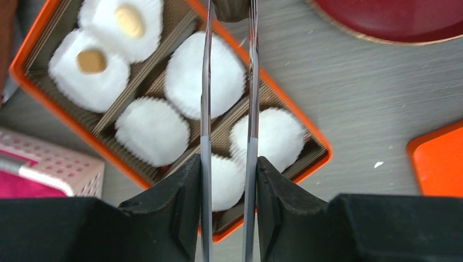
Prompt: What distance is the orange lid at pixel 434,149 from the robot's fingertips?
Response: 299 millimetres.

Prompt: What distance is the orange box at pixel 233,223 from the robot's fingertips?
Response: 191 millimetres.

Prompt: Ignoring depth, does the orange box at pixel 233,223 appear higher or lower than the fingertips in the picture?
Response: Lower.

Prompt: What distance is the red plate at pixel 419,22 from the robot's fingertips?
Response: 267 millimetres.

